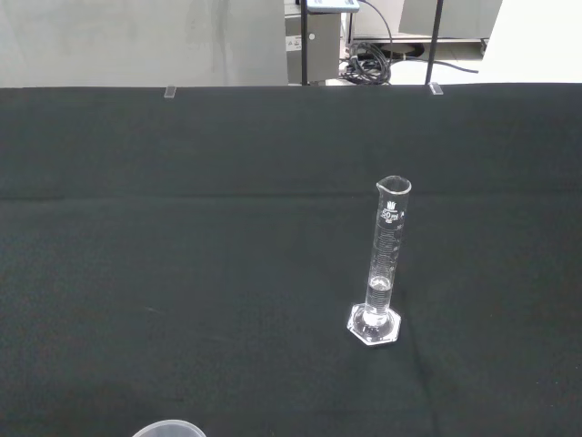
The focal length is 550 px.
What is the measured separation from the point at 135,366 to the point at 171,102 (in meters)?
0.559

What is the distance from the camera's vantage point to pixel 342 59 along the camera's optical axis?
2.549 meters

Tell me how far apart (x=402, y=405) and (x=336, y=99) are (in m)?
0.617

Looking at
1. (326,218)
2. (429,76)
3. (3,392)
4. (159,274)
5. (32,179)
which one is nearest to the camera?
(3,392)

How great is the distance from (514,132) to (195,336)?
641 mm

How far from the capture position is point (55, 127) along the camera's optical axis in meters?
0.932

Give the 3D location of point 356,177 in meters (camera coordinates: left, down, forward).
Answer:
(-0.095, -0.063, 0.837)

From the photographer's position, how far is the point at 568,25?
1.197 meters

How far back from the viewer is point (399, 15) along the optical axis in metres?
2.587

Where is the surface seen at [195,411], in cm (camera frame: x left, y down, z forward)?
(9.5, 18.7, 54.5)

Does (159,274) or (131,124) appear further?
(131,124)

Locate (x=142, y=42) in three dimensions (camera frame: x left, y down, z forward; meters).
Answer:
(0.528, -0.620, 1.958)

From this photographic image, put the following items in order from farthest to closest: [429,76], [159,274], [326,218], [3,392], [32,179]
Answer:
[429,76] > [32,179] > [326,218] > [159,274] > [3,392]

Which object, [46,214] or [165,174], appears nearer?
[46,214]

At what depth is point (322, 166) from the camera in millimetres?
859

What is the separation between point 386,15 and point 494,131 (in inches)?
71.85

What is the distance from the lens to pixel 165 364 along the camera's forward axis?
584 mm

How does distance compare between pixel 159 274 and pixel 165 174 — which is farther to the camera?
pixel 165 174

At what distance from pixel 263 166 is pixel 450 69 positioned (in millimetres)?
1928

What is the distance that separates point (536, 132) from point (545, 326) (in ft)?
1.407

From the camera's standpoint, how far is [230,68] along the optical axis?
6.924 ft

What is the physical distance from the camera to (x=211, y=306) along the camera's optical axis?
2.114 ft

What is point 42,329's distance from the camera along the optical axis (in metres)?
0.619
